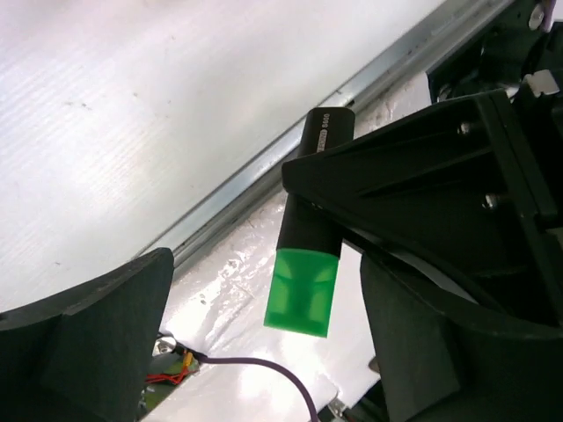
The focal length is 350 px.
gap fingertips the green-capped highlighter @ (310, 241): 2 cm
